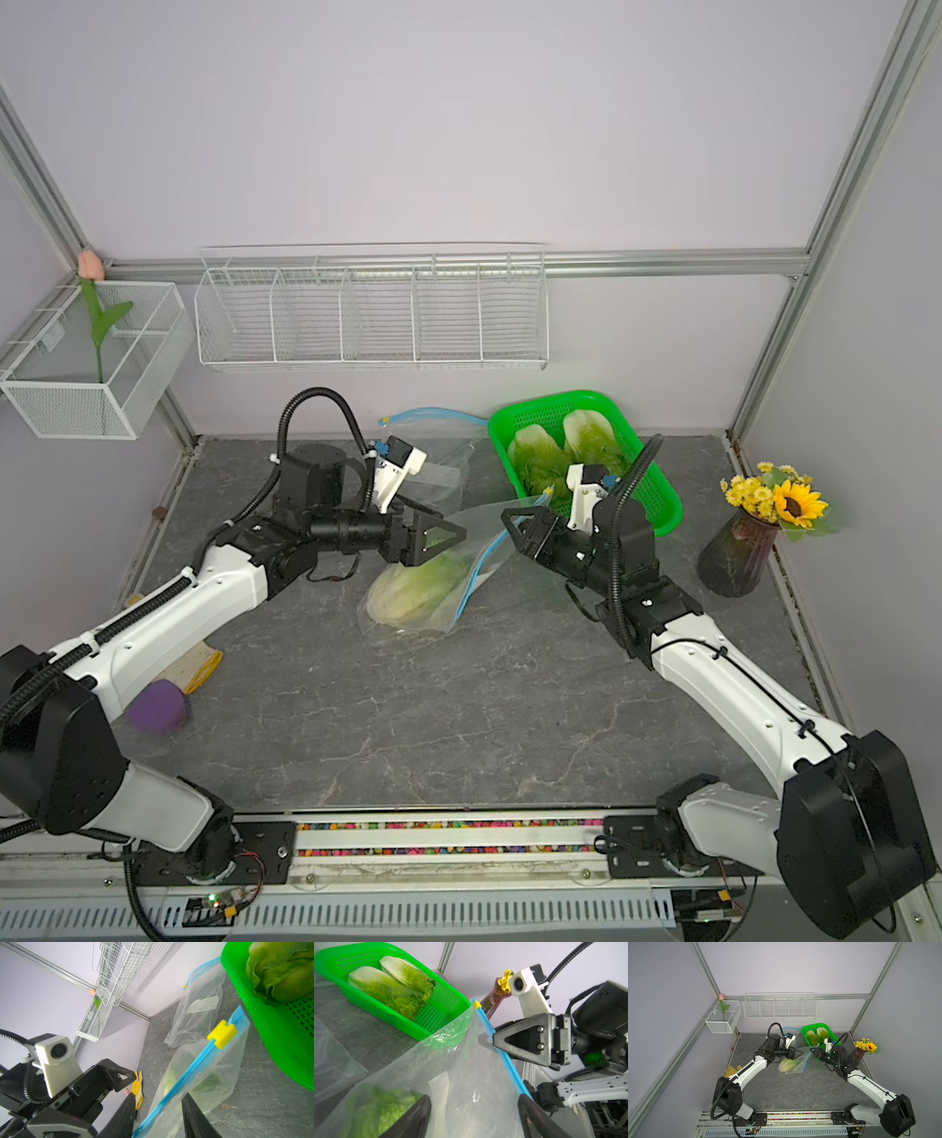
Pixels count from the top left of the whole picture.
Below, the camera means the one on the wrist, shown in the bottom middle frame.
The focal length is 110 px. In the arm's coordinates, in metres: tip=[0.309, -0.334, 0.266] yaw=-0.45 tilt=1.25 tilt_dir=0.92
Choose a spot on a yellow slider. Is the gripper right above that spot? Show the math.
Yellow slider: at (476, 1005)
Going straight down, the gripper lands at: (417, 1127)
Gap right in the image ≈ 0.002 m
Gap up in the image ≈ 0.131 m
Image right, in the arm's axes = (cos(yaw), sin(yaw)) = (cos(-0.45), sin(-0.45)) = (0.900, -0.435)
Image up, in the arm's axes = (-sin(yaw), cos(yaw)) = (0.435, 0.900)
Move = gap right * image right + gap up * image up = 0.002 * (0.900, -0.435) + 0.131 * (0.435, 0.900) = (0.059, 0.117) m
Goal = tip + move = (0.309, -0.334) + (0.059, 0.117) = (0.368, -0.217) m
Distance to move = sqrt(0.059^2 + 0.117^2) = 0.131 m
Lined up (within 0.02 m)? 0.131 >= 0.02, so no
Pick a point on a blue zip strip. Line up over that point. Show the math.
Blue zip strip: at (509, 1064)
Going straight down, the gripper lands at: (417, 1127)
Gap right in the image ≈ 0.042 m
Gap up in the image ≈ 0.039 m
Image right, in the arm's axes = (cos(yaw), sin(yaw)) = (cos(-0.45), sin(-0.45)) = (0.900, -0.435)
Image up, in the arm's axes = (-sin(yaw), cos(yaw)) = (0.435, 0.900)
Move = gap right * image right + gap up * image up = 0.042 * (0.900, -0.435) + 0.039 * (0.435, 0.900) = (0.055, 0.017) m
Goal = tip + move = (0.309, -0.334) + (0.055, 0.017) = (0.364, -0.317) m
Distance to move = sqrt(0.055^2 + 0.017^2) = 0.058 m
Lined up before moving (within 0.02 m)? 0.058 >= 0.02, so no
